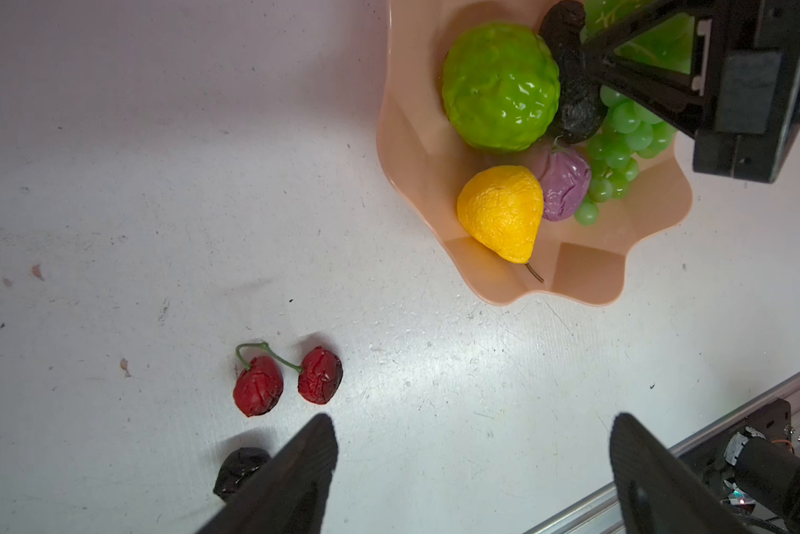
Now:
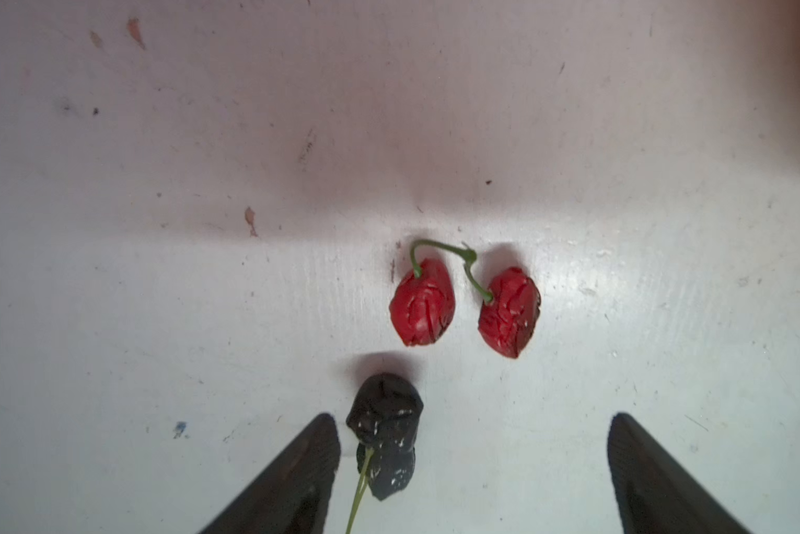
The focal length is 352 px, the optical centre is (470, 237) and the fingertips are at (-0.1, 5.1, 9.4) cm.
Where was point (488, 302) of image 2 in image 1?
[300, 372]
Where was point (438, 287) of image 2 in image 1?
[264, 372]
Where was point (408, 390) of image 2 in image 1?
[260, 453]
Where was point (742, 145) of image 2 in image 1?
[436, 244]
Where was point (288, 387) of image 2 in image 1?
[164, 487]
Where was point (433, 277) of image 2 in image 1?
[259, 366]
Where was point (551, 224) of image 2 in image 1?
[338, 314]
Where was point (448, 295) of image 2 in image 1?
[274, 376]
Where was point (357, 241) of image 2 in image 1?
[207, 359]
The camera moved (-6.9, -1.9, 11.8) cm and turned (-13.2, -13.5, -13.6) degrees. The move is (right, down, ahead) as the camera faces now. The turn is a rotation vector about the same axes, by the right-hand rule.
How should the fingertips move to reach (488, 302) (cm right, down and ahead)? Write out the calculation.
In image 1: (300, 372)
Lens distortion: small
Corrected for the turn = (300, 372) rotated by (13.2, 13.5, 13.6) degrees = (384, 250)
Shift in x = 384 - 488 = -104 px
Pixels from centre = 384 - 470 = -86 px
Depth = (focal length * move right - pixels from centre * move ahead) / shift = (352 * (-6.9) - (-86) * 11.8) / (-104) = (-2428.8 - (-1014.8)) / (-104) = -1414 / (-104) = 13.6 cm
Right of the camera = (x - centre x) * depth / focal length = (488 - 470) * 13.6 / 352 = 0.7 cm
Down from the camera = (y - centre y) * depth / focal length = (302 - 237) * 13.6 / 352 = 2.5 cm
Offset = (right, down, depth) - fingertips = (0.7, 2.5, 13.6) - (-0.1, 5.1, 9.4) = (0.8, -2.6, 4.2) cm
Between the fingers? no
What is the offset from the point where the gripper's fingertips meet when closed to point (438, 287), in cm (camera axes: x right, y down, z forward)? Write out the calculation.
In image 1: (264, 372)
Lens distortion: small
Corrected for the turn = (264, 372) rotated by (13.2, 13.5, 13.6) degrees = (356, 242)
Shift in x = 356 - 438 = -82 px
Pixels from centre = 356 - 470 = -114 px
Depth = (focal length * move right - pixels from centre * move ahead) / shift = (352 * (-6.9) - (-114) * 11.8) / (-82) = (-2428.8 - (-1345.2)) / (-82) = -1083.6 / (-82) = 13.2 cm
Right of the camera = (x - centre x) * depth / focal length = (438 - 470) * 13.2 / 352 = -1.2 cm
Down from the camera = (y - centre y) * depth / focal length = (287 - 237) * 13.2 / 352 = 1.9 cm
Offset = (right, down, depth) - fingertips = (-1.2, 1.9, 13.2) - (-0.1, 5.1, 9.4) = (-1.1, -3.2, 3.8) cm
Between the fingers? no
